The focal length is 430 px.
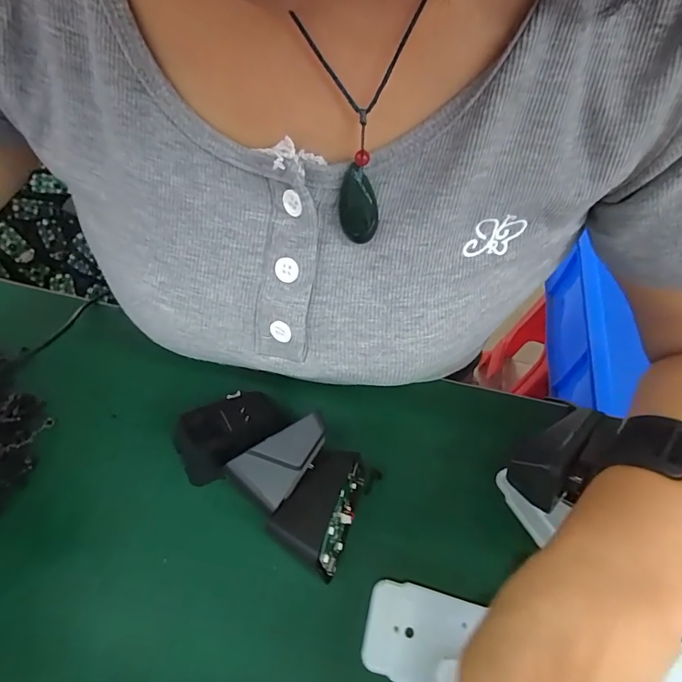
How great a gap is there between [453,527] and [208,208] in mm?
242

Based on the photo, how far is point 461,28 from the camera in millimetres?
154

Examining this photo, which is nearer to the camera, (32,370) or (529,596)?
(529,596)

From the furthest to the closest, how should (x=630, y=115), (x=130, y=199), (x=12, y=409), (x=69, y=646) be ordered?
(x=12, y=409), (x=69, y=646), (x=130, y=199), (x=630, y=115)

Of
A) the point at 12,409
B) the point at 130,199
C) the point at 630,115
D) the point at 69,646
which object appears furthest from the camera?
the point at 12,409

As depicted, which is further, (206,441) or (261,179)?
(206,441)

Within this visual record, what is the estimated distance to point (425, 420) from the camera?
1.084 feet

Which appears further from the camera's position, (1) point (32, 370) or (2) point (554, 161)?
(1) point (32, 370)

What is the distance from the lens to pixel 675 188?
0.599ft

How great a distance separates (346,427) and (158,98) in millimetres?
239

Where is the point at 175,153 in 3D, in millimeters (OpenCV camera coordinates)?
(-69, -78, 178)

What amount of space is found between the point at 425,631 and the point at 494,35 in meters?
0.28

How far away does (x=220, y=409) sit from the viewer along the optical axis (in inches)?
11.10

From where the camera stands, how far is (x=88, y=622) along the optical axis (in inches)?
10.38

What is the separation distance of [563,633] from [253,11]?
0.24 metres

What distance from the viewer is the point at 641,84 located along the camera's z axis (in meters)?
0.15

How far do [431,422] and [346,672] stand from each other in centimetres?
16.6

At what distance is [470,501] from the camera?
290 millimetres

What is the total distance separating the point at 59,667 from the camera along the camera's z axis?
0.25 m

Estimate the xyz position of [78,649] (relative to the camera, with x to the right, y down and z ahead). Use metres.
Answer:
(-0.157, 0.184, 0.257)

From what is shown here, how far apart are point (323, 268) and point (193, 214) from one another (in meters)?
0.06

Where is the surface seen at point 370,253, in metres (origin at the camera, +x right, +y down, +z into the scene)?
(0.014, -0.040, 0.195)

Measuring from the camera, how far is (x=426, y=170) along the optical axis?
17.3 cm
